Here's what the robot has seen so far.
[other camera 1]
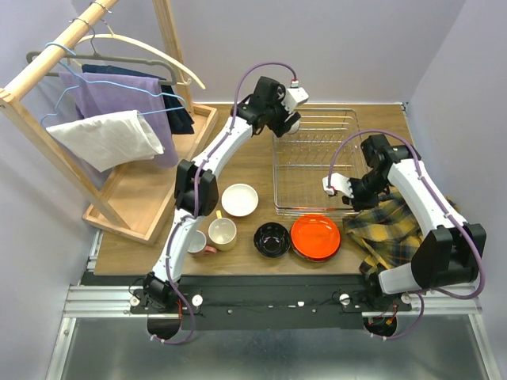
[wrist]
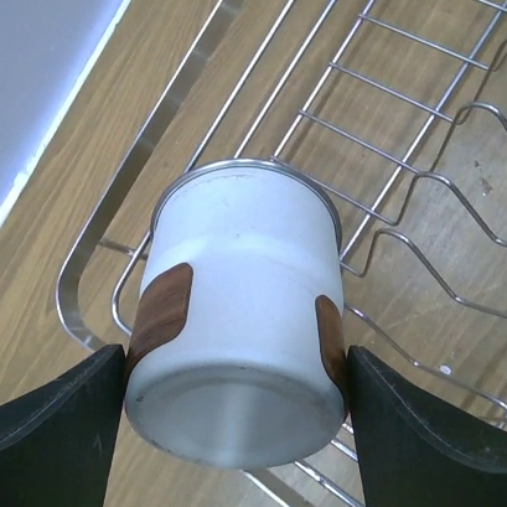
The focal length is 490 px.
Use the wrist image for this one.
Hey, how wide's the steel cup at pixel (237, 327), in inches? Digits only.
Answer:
2
